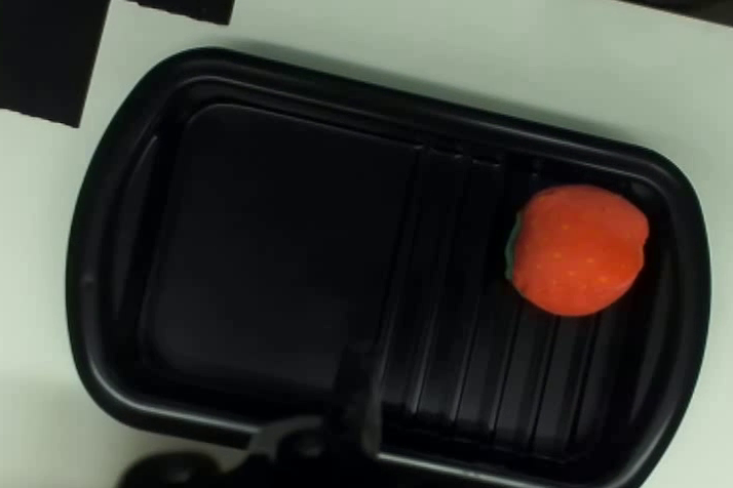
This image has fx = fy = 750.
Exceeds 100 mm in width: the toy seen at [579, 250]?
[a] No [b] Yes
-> a
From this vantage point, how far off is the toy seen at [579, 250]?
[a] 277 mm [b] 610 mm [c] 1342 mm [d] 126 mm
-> a
